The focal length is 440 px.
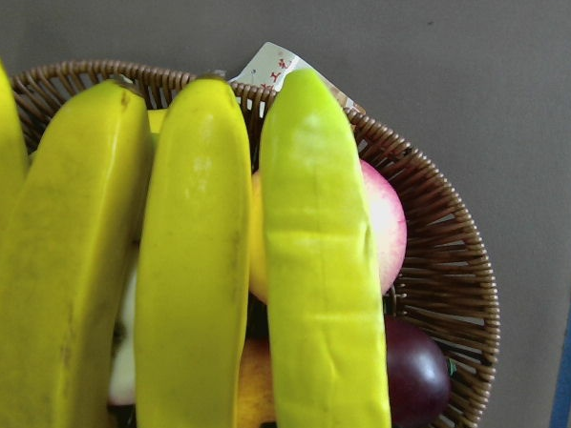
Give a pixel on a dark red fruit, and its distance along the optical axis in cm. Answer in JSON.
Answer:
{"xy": [413, 376], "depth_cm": 19.7}

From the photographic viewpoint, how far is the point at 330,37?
25.9 centimetres

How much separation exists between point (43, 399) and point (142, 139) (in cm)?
9.8

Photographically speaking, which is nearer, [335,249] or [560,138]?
[335,249]

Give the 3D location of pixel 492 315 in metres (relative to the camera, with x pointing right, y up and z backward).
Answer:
(0.099, -0.049, -0.211)

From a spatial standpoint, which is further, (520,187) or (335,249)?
(520,187)

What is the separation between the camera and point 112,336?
0.175 meters

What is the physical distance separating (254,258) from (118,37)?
0.591 ft

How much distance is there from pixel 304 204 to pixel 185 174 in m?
0.056

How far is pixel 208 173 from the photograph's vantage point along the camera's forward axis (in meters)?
0.158

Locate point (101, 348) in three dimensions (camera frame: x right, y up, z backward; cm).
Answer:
(-6.9, -5.0, -16.6)

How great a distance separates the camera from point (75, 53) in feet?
0.881

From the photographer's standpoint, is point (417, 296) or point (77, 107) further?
point (417, 296)

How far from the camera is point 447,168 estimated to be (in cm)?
25.6

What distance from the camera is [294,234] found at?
0.397ft

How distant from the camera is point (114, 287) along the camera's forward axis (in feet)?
0.547

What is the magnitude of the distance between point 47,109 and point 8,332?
0.132 meters

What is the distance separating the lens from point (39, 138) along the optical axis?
247 mm
